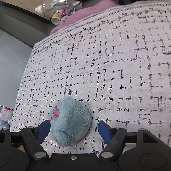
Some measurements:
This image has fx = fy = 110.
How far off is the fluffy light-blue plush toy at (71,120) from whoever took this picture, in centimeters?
19.8 centimeters.

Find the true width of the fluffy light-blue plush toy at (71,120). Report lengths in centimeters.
9.3 centimeters.

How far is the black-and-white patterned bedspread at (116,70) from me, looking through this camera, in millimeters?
224 millimeters.

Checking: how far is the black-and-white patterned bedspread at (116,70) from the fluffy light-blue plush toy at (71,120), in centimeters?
13.9 centimeters.

